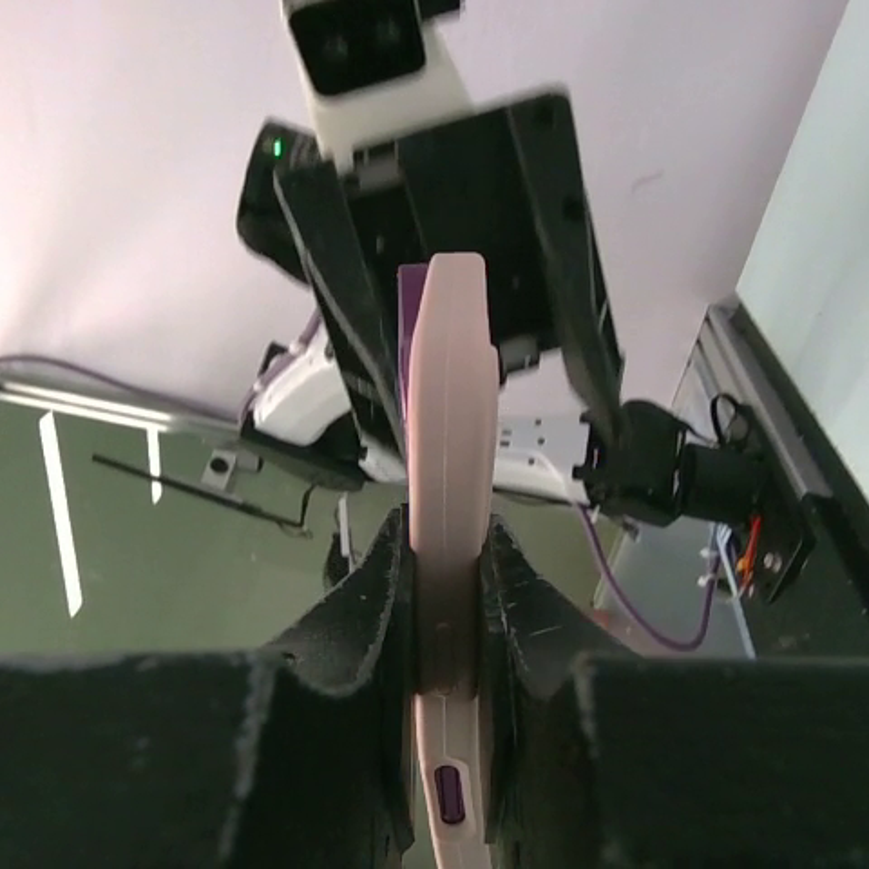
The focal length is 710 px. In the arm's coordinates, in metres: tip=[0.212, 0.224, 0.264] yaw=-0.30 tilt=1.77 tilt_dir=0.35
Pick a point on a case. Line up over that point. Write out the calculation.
Case: pixel (449, 455)
Going straight down, the gripper lands: right of the image
Offset right in the image ≈ 0.012 m, ignoring height (the point only appears left of the landing spot because of the viewpoint)
Offset up in the image ≈ -0.040 m
Image right, in the arm's axes = (cos(yaw), sin(yaw)) = (cos(-0.30), sin(-0.30)) = (0.955, -0.296)
Image up, in the arm's axes = (-sin(yaw), cos(yaw)) = (0.296, 0.955)
Move = offset right * image right + offset up * image up = 0.012 * (0.955, -0.296) + (-0.040) * (0.296, 0.955) = (0.000, -0.042) m
Target = tip + move = (0.212, 0.224) + (0.000, -0.042) = (0.212, 0.182) m
Distance to move = sqrt(0.000^2 + (-0.042)^2) = 0.042 m
Lined up to begin with (within 0.02 m)? 0.042 >= 0.02, so no
